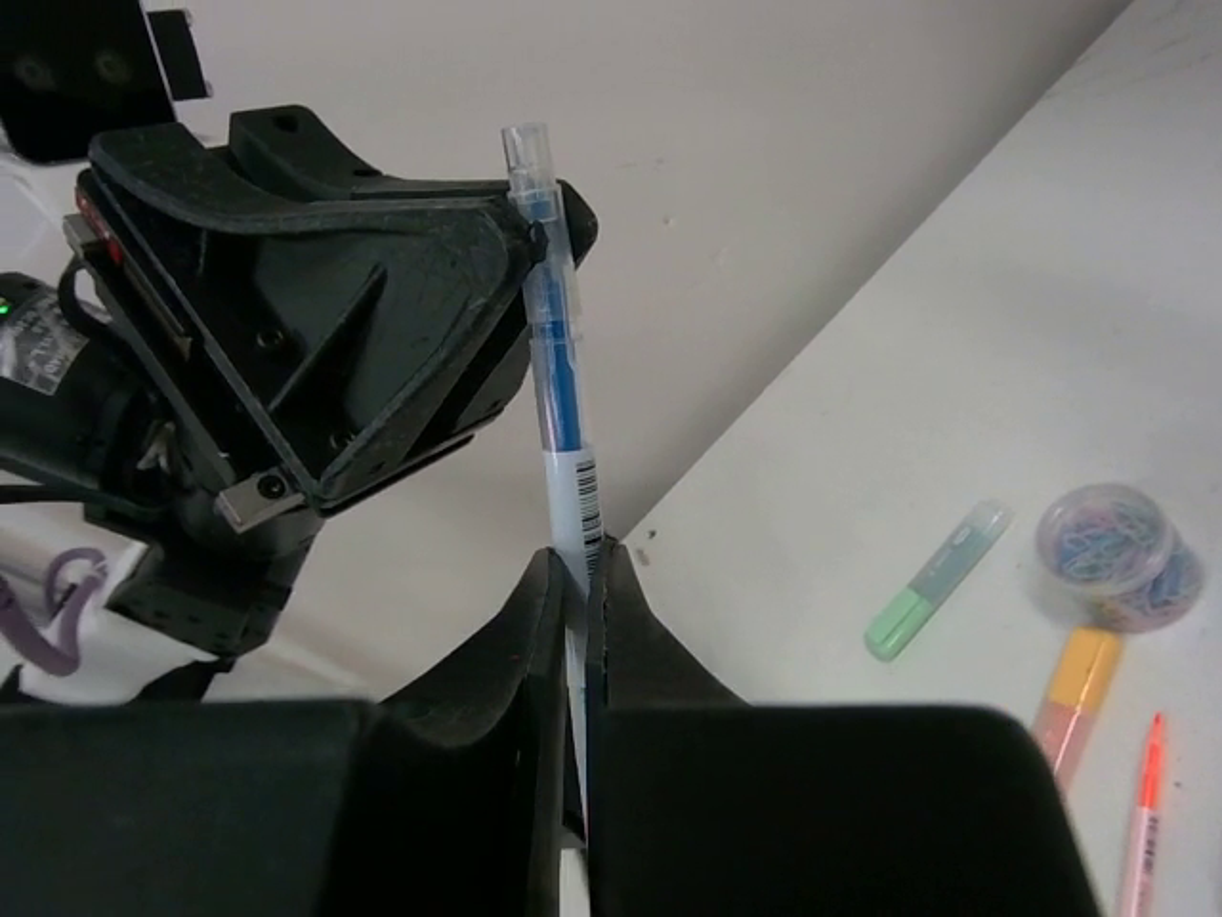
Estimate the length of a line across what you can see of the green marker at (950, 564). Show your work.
Real span ≈ 12.1 cm
Edges: (871, 654), (1002, 507)
Span in pixels = √((1002 - 871)² + (654 - 507)²) = 197 px
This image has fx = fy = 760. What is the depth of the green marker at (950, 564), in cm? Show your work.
Distance from the camera = focal length × real span / span in pixels = 760 × 12.1 / 197 = 46.7 cm
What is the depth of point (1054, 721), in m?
0.373
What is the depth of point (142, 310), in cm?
18.3
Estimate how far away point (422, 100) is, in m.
0.588
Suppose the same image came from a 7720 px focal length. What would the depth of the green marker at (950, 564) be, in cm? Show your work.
Distance from the camera = focal length × real span / span in pixels = 7720 × 12.1 / 197 = 474.2 cm
